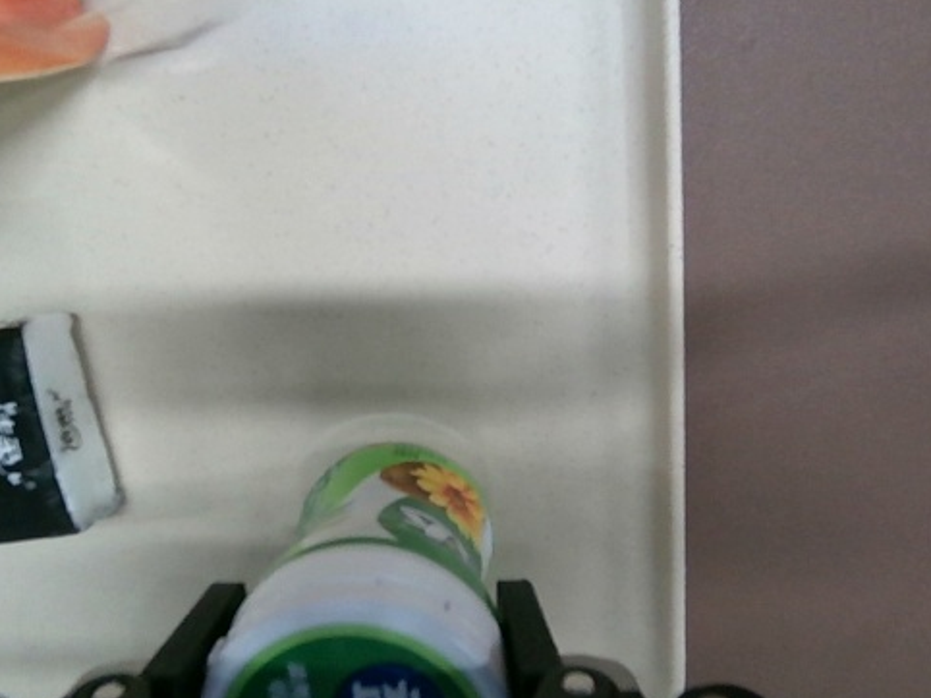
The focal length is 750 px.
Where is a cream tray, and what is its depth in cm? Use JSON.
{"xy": [433, 178], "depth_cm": 18.1}
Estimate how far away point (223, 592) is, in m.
0.141
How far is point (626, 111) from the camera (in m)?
0.174
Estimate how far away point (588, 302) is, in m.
0.185
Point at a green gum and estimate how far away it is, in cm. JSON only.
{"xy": [375, 623], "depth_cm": 11.4}
